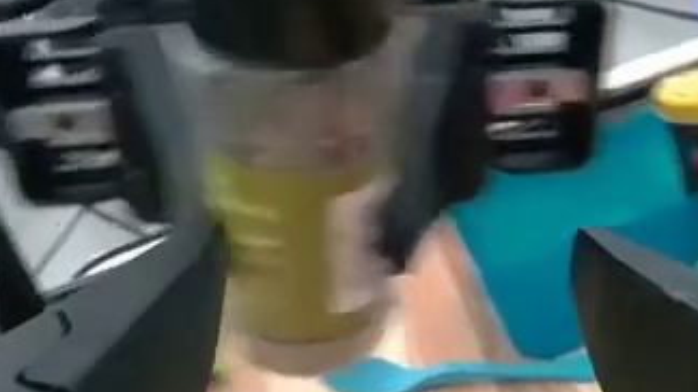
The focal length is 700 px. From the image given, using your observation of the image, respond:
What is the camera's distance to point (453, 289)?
1.597ft

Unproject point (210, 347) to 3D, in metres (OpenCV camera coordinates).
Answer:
(-0.019, 0.021, 0.099)

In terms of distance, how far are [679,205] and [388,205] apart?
27.2 centimetres

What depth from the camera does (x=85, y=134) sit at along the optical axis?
8.26 inches

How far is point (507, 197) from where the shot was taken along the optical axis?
1.575 ft

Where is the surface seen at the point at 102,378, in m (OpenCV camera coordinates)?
(-0.023, 0.017, 0.066)

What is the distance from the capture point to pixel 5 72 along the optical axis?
20.0 centimetres

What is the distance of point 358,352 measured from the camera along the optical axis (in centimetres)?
16.1

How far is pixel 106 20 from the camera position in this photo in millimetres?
202

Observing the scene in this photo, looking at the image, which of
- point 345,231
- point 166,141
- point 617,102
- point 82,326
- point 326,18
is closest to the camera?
point 82,326

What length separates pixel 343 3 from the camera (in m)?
0.106

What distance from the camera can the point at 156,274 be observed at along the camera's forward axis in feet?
0.284

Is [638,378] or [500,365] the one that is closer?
[638,378]

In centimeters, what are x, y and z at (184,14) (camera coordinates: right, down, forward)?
(-2.7, -3.0, 11.3)

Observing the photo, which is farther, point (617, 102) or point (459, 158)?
point (617, 102)

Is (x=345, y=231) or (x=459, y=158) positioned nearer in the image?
(x=345, y=231)

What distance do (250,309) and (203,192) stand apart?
0.026 m

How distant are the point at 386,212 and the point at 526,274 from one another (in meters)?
0.246

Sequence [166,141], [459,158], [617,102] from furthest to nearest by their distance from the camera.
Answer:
[617,102] → [459,158] → [166,141]

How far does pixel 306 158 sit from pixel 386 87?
1.9 cm

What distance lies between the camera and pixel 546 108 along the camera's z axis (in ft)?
0.708

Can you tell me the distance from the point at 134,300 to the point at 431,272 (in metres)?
0.445
